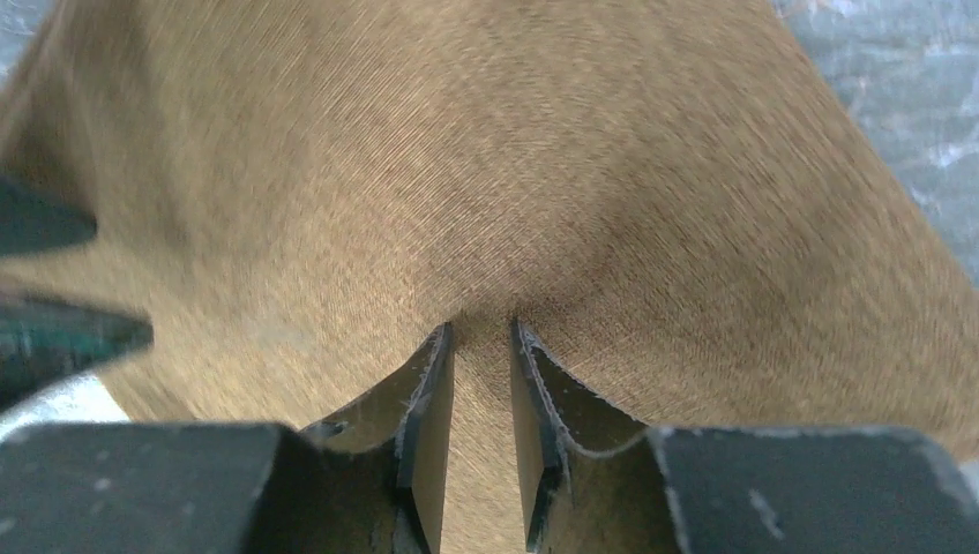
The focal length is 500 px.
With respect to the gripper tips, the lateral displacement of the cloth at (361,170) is 3.6 cm left.
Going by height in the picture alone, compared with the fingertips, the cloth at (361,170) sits higher.
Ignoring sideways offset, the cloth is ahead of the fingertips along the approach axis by 3.7 cm.
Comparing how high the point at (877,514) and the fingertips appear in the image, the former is lower.
